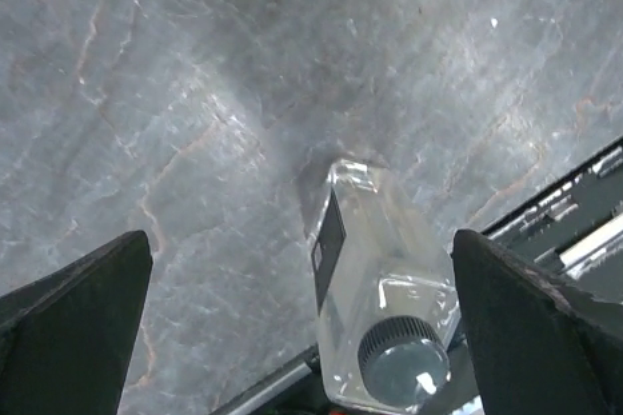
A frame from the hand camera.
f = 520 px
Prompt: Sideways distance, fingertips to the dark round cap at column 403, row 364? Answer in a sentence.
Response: With respect to the gripper tips, the lateral displacement of the dark round cap at column 403, row 364 is 4.0 cm to the right.

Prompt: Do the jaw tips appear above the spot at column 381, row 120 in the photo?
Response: No.

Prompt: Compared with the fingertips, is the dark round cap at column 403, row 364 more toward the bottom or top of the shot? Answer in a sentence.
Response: The dark round cap at column 403, row 364 is closer to the bottom edge than the fingertips.

